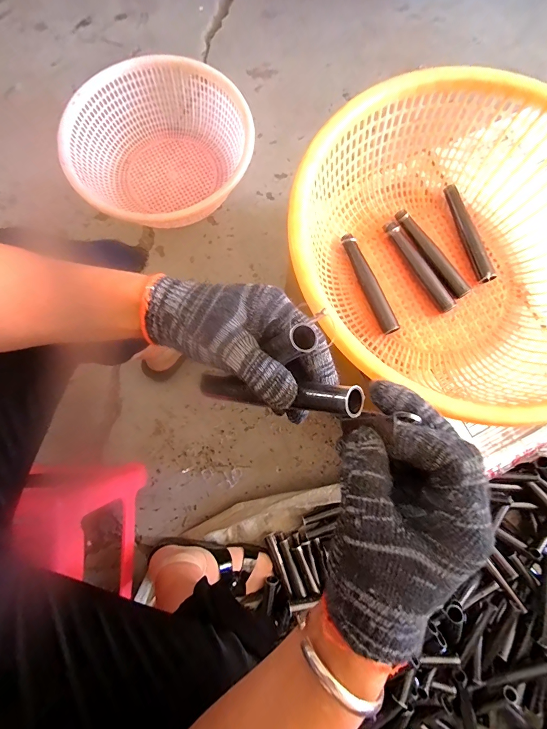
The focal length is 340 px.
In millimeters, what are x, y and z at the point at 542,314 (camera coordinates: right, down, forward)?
(363, -68, 458)

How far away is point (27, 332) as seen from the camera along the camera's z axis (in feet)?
0.788

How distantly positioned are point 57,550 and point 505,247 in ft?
2.440

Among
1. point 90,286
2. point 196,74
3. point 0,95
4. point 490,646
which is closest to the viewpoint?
point 90,286

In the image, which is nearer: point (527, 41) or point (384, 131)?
point (384, 131)

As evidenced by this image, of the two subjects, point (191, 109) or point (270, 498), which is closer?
point (270, 498)

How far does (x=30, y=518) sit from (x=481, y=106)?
770 mm

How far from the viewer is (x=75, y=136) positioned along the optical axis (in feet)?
2.426

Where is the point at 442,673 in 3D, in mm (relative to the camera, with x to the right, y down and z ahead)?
(298, 544, 596)

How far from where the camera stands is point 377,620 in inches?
6.74

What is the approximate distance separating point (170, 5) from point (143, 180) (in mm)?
556

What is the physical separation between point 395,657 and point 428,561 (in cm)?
5.5

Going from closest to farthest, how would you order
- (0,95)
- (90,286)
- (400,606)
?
(400,606)
(90,286)
(0,95)

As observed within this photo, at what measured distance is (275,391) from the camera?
215 mm

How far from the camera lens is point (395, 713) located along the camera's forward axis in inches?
22.01

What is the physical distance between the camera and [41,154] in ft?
2.735

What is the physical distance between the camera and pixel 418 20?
91.8cm

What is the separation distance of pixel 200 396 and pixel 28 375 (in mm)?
371

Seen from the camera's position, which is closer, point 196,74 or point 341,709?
point 341,709

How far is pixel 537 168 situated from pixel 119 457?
83.9 centimetres

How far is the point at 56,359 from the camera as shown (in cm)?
39.9

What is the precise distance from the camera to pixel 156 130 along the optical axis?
2.814 feet

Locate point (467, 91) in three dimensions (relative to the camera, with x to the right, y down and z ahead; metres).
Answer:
(0.232, -0.327, 0.407)
